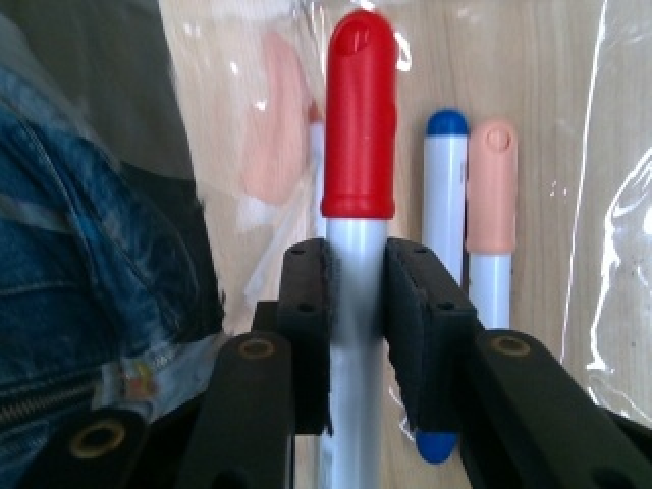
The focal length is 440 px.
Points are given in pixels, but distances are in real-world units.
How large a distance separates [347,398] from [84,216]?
213 mm

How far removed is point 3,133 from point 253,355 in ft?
0.833

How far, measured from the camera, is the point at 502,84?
160mm

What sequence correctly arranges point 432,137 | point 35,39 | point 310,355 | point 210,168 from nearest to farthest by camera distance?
point 310,355 → point 432,137 → point 210,168 → point 35,39

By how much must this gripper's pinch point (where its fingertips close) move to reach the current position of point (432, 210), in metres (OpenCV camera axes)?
(0.031, -0.018, 0.043)

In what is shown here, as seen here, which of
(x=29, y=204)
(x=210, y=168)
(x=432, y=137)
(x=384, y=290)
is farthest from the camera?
(x=29, y=204)

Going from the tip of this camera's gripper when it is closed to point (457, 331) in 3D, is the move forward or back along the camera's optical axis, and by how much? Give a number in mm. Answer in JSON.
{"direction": "back", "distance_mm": 39}

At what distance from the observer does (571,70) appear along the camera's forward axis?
0.508 feet

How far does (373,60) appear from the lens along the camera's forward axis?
0.094m

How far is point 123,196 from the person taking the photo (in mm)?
256

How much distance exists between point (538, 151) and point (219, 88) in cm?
12.7

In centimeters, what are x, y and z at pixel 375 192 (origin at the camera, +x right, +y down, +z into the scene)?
(1.1, -1.1, 9.5)

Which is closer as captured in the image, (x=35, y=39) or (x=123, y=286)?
(x=123, y=286)

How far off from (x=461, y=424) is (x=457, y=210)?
9.3cm

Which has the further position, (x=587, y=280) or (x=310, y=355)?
(x=587, y=280)

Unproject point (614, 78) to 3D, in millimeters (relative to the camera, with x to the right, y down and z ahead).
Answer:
(99, -57, 153)

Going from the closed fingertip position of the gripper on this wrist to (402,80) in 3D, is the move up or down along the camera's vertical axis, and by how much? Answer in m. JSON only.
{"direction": "up", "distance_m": 0.068}

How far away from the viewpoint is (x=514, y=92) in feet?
0.524

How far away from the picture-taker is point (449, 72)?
0.163 m

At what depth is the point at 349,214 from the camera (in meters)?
0.095

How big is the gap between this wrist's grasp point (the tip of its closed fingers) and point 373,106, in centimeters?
4.0

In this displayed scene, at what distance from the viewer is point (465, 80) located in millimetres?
162

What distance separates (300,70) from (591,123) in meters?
0.108

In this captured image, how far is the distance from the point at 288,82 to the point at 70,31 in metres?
0.172

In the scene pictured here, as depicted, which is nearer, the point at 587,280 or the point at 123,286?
the point at 587,280

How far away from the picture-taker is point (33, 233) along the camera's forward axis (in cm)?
21.7

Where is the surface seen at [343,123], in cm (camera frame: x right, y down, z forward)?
(0.4, -2.6, 9.5)
